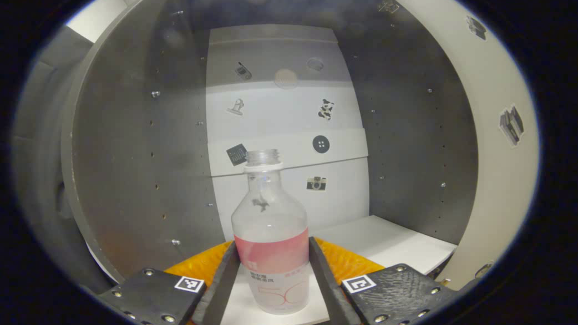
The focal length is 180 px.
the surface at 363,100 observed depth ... 39.7 cm.
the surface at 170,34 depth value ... 12.9 cm.
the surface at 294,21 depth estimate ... 38.0 cm.
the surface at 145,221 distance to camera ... 9.9 cm.
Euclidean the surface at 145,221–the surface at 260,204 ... 9.7 cm.
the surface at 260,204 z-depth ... 12.1 cm.
